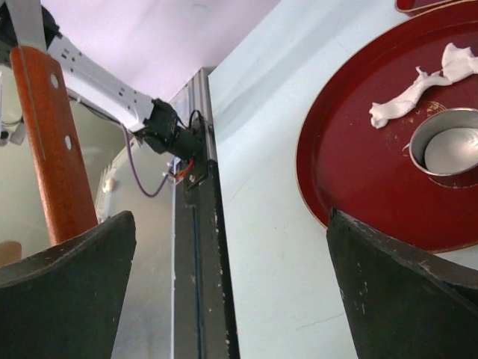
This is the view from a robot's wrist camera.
Question: Would panning the wrist camera slightly right bring the ragged white dough strip at pixel column 451, row 67 nearer the image centre?
Answer: Yes

Question: Imagine wiping the image blank with a sideways stroke beginning at the left border. Does the round red tray at pixel column 376, row 202 vanish ahead of the centre point?
Answer: No

